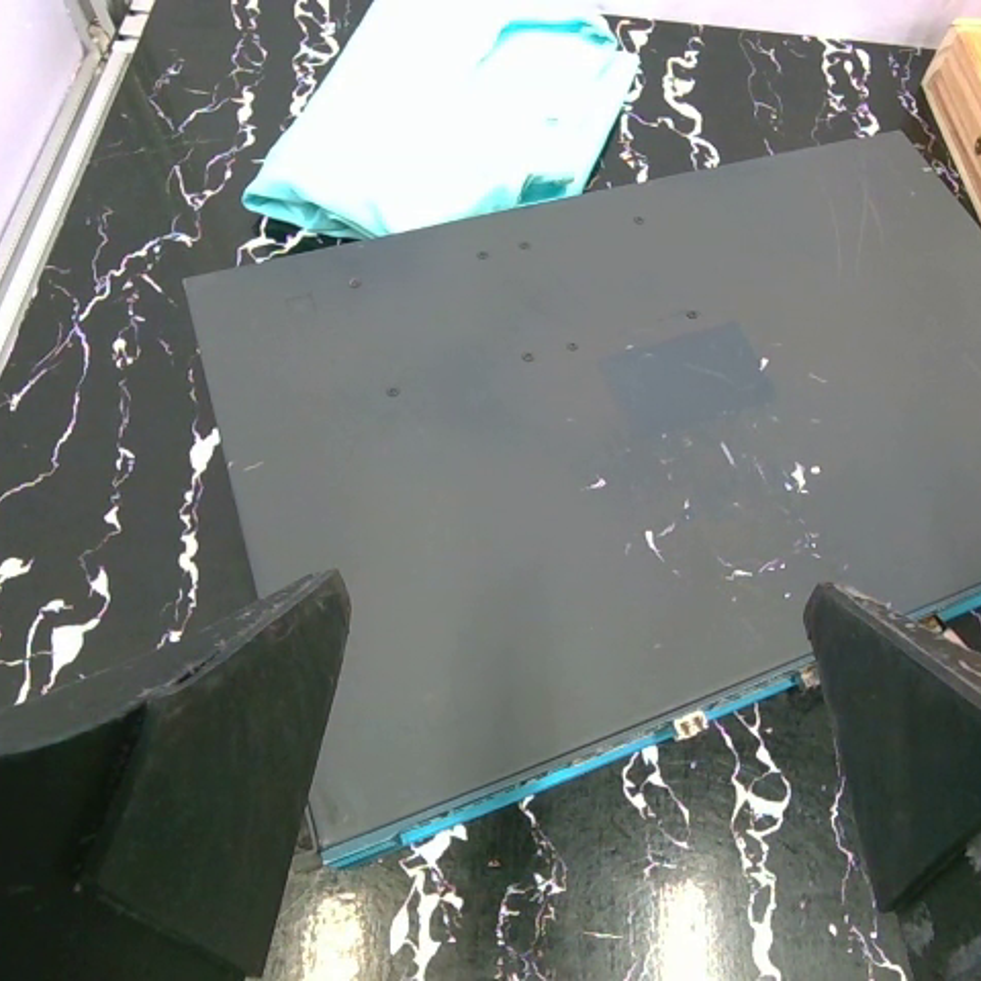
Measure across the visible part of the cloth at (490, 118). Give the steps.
Real size ~ 20.5 cm
Opposite edges: (297, 118), (616, 118)
Size in the image = 616 - 297 = 319 px
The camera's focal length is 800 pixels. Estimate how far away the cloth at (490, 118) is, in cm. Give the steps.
Distance = focal length * real size / size in the image = 800 * 20.5 / 319 = 51.4 cm
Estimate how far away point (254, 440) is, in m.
0.36
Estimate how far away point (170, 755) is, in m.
0.08
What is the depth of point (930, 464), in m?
0.39
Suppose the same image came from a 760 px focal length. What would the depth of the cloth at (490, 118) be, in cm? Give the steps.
Distance = focal length * real size / size in the image = 760 * 20.5 / 319 = 48.8 cm
